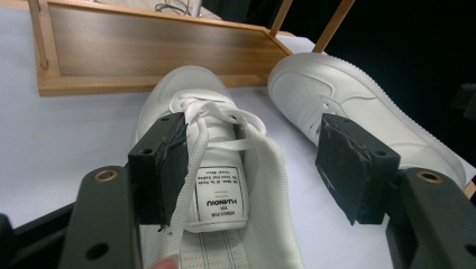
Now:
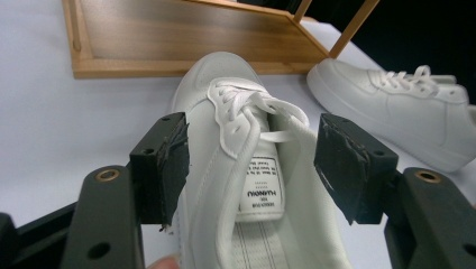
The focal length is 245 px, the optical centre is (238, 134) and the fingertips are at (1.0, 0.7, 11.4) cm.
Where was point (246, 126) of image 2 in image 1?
[195, 134]
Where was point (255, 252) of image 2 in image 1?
[217, 263]
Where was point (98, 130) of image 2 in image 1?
[63, 147]
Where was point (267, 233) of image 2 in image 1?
[231, 243]
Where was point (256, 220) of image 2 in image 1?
[216, 229]
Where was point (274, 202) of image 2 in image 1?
[234, 210]
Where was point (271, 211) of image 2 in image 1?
[231, 219]
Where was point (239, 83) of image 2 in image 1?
[203, 95]
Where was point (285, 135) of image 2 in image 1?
[244, 143]
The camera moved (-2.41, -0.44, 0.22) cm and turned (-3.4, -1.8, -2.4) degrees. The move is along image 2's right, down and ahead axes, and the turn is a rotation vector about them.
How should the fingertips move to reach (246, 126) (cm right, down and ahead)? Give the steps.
In image 1: (195, 134)
Lens distortion: small
With the camera's turn undone = (195, 134) rotated by (3.4, 1.8, 2.4) degrees = (203, 118)
Shift in x = 203 - 246 = -43 px
Pixels from centre = 203 - 238 = -35 px
Depth = (focal length * move right - pixels from centre * move ahead) / shift = (245 * (-2.41) - (-35) * 0.22) / (-43) = (-590.45 - (-7.7)) / (-43) = -582.75 / (-43) = 13.6 cm
Right of the camera = (x - centre x) * depth / focal length = (246 - 238) * 13.6 / 245 = 0.4 cm
Down from the camera = (y - centre y) * depth / focal length = (126 - 134) * 13.6 / 245 = -0.4 cm
From the fingertips = (right, down, depth) - fingertips = (0.4, -0.4, 13.6) - (1.0, 0.7, 11.4) = (-0.6, -1.1, 2.2) cm
Would closing now pinch that exact spot? no
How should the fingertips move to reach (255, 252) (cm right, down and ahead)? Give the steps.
In image 1: (217, 263)
Lens distortion: small
With the camera's turn undone = (217, 263) rotated by (3.4, 1.8, 2.4) degrees = (220, 244)
Shift in x = 220 - 255 = -35 px
Pixels from centre = 220 - 238 = -18 px
Depth = (focal length * move right - pixels from centre * move ahead) / shift = (245 * (-2.41) - (-18) * 0.22) / (-35) = (-590.45 - (-3.96)) / (-35) = -586.49 / (-35) = 16.8 cm
Right of the camera = (x - centre x) * depth / focal length = (255 - 238) * 16.8 / 245 = 1.2 cm
Down from the camera = (y - centre y) * depth / focal length = (252 - 134) * 16.8 / 245 = 8.1 cm
From the fingertips = (right, down, depth) - fingertips = (1.2, 8.1, 16.8) - (1.0, 0.7, 11.4) = (0.2, 7.4, 5.4) cm
Would closing now pinch that exact spot? no
